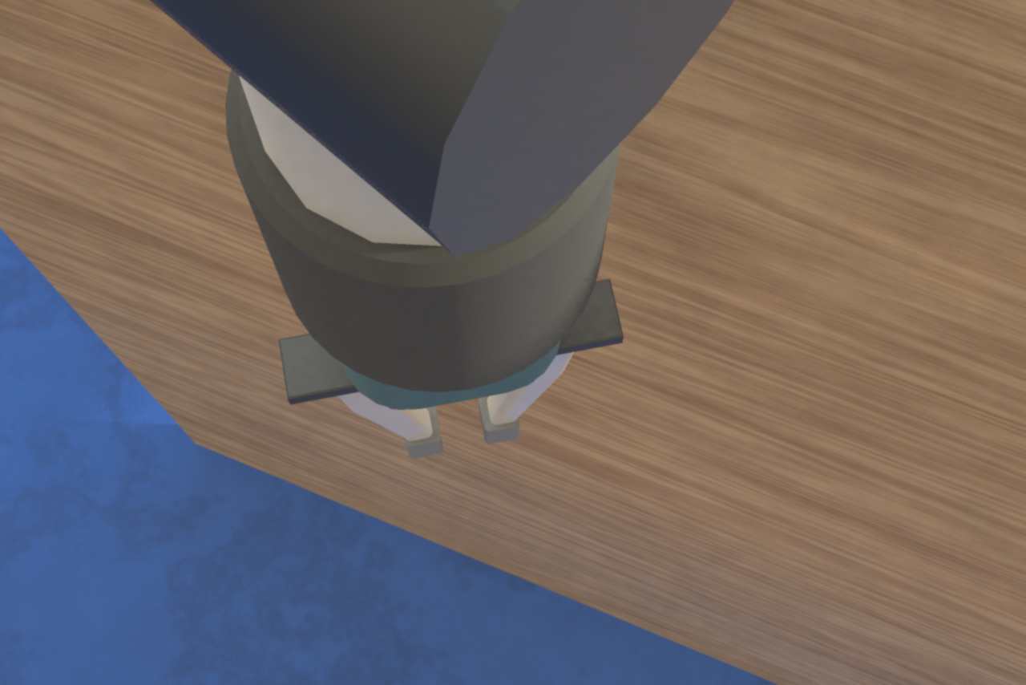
Q: Find the real distance, not the image one, between pixel (557, 383) and pixel (767, 634).
A. 50.8 centimetres
B. 94.3 centimetres
A: A
Q: which one is more distant pixel (443, 370) or pixel (767, 634)
A. pixel (443, 370)
B. pixel (767, 634)
A: B
Q: Determine the distance from pixel (430, 397) to pixel (262, 222).
A. 47.7 centimetres
B. 98.8 centimetres
C. 23.0 centimetres
D. 11.1 centimetres
A: D
Q: What depth does the camera see pixel (289, 219) at?
A. 24.4 centimetres
B. 38.2 centimetres
A: A
Q: How far is pixel (289, 219) from pixel (1006, 580)?
A. 28.2 centimetres
B. 58.4 centimetres
C. 84.1 centimetres
D. 40.6 centimetres
A: B
